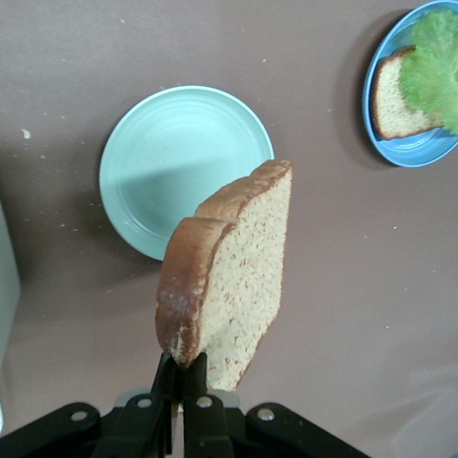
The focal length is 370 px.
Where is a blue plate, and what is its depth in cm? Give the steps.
Position in the image: (189, 138)
Edge pixels: (109, 218), (237, 100)
Span in pixels = √((237 - 109)² + (218 - 100)²) = 174 px
Real span ≈ 18.7 cm
Distance from the camera = focal length · real span / span in pixels = 370 · 18.7 / 174 = 39.8 cm
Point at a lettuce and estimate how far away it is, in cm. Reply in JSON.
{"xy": [433, 69], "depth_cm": 43.2}
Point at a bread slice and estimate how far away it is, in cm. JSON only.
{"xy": [397, 119], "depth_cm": 46.5}
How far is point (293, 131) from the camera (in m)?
0.45
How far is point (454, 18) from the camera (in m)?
0.44
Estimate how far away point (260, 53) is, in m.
0.41
